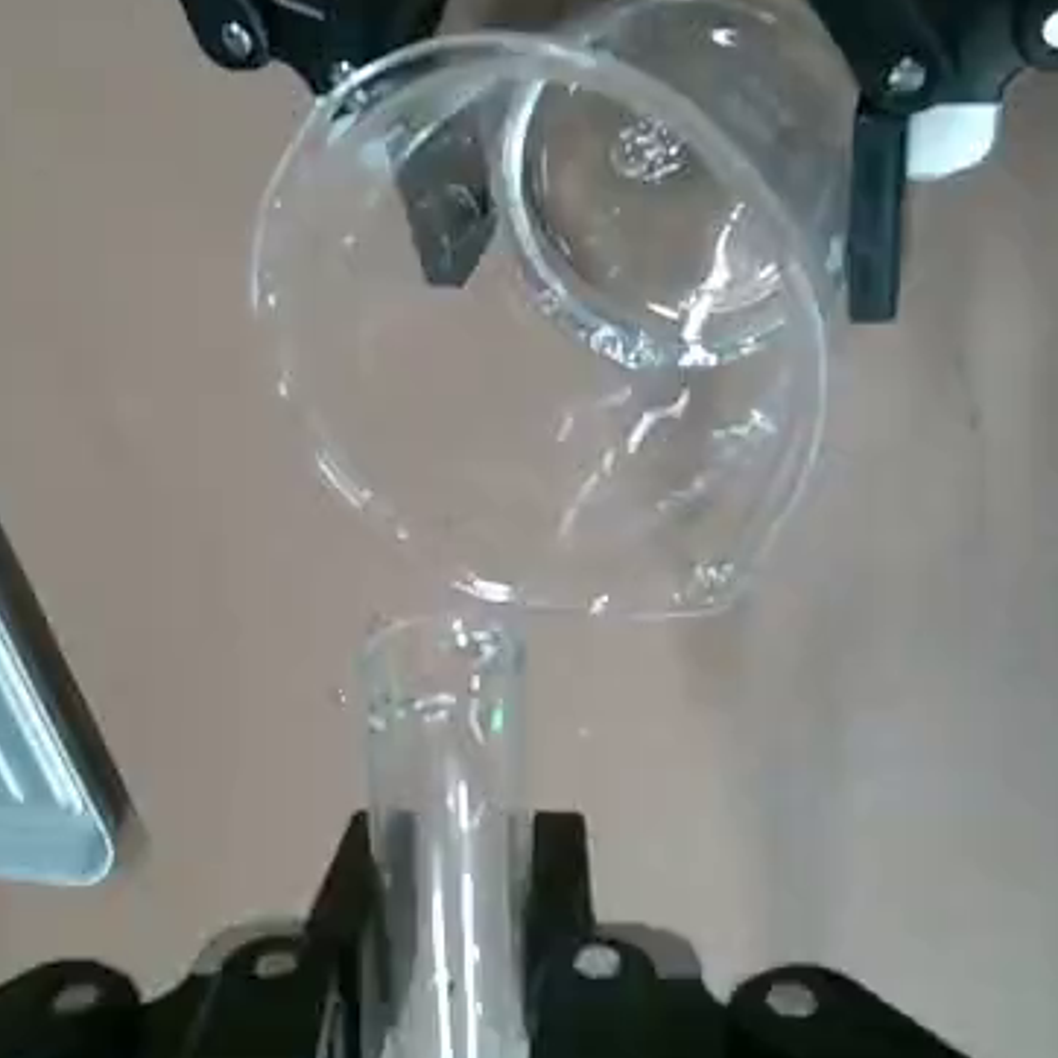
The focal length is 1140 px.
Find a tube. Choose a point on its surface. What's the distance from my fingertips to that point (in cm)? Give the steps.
Where the fingertips would meet: pixel (471, 872), depth ~ 15.6 cm
Tube: pixel (439, 676), depth ~ 12.6 cm
Ahead = object depth - fingertip depth = 12.6 - 15.6 = -3.0 cm
Right of the fingertips ~ -0.2 cm
Down from the fingertips ~ -3.2 cm
Distance = sqrt(ahead**2 + right**2 + down**2) = sqrt((-3.0)**2 + (-0.2)**2 + (-3.2)**2) = 4.4 cm
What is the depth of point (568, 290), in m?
0.23
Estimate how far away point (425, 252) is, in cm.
21.6
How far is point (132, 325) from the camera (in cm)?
28.1
